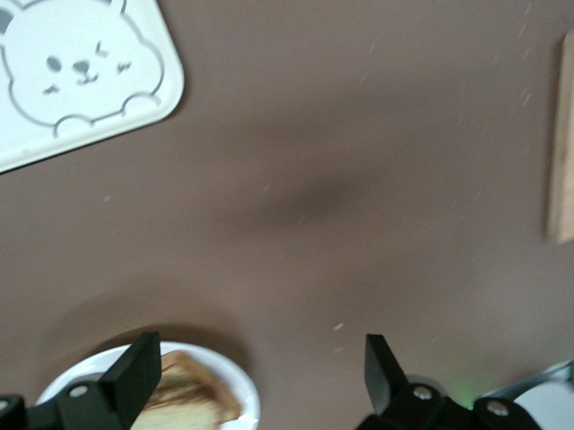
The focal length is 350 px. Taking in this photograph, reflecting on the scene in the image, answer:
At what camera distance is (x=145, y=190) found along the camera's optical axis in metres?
0.312

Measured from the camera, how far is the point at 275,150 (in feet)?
1.065

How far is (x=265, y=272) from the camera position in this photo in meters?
0.369

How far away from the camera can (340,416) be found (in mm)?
474

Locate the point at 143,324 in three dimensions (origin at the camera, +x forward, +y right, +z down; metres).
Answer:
(0.359, -0.151, 0.113)

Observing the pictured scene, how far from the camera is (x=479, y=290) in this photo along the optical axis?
446 millimetres

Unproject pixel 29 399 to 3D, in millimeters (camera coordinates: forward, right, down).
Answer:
(359, -271, 191)

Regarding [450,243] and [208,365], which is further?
[450,243]

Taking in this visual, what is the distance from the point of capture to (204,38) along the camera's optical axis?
0.280m

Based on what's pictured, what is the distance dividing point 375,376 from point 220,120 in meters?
0.246

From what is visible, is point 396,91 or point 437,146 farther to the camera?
point 437,146

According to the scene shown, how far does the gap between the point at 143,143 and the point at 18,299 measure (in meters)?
0.192

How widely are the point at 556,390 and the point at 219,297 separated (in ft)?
1.788

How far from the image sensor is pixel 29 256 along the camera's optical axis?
1.017ft

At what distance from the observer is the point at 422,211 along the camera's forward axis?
0.384 m

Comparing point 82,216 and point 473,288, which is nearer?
point 82,216

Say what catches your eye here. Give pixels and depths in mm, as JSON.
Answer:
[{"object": "plate", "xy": [234, 381], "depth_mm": 371}]

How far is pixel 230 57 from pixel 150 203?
0.147 m
